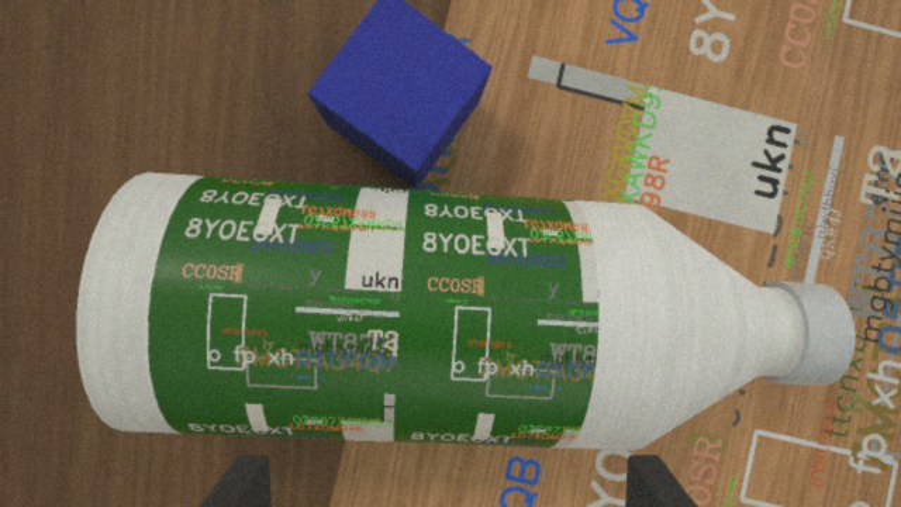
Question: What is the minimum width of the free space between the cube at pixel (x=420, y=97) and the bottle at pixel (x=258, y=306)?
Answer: 0.5 centimetres

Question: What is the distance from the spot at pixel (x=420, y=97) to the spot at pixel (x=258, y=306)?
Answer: 7.4 centimetres

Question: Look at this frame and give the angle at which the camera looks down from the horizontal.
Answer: 86°

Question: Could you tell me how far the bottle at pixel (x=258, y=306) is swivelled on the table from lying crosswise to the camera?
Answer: 3°

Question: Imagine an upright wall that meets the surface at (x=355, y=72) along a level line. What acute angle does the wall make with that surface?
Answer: 90°

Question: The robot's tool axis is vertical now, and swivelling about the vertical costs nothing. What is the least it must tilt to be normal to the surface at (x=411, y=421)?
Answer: 44°

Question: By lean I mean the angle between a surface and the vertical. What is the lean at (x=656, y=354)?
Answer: 83°

